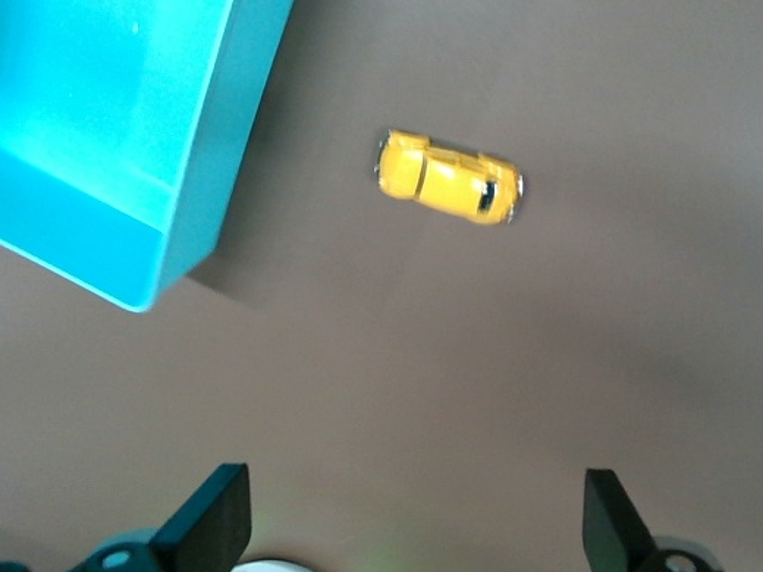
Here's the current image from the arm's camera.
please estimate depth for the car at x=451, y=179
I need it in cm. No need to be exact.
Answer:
41 cm.
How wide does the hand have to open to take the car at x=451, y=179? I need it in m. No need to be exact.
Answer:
0.05 m.
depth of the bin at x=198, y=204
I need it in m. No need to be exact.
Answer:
0.42 m.
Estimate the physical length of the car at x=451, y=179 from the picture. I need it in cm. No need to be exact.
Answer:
11 cm.
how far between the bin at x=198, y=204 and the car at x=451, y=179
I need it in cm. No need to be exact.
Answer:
19 cm.
